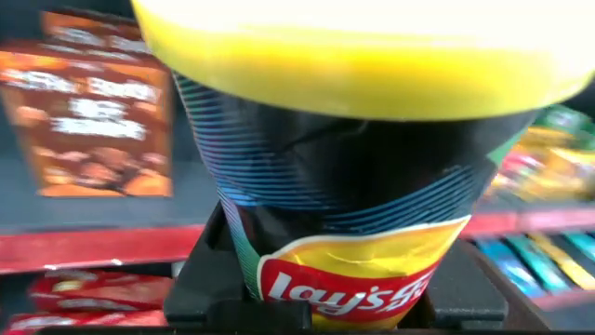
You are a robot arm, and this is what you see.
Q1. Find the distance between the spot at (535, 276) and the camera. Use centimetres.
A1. 93 centimetres

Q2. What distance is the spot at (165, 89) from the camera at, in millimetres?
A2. 310 millimetres

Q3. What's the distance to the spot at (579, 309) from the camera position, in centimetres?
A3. 125 centimetres

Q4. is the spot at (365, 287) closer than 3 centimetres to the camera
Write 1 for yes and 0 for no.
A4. 0

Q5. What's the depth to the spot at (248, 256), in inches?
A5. 3 inches

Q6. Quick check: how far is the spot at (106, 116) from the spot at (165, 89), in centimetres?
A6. 7 centimetres

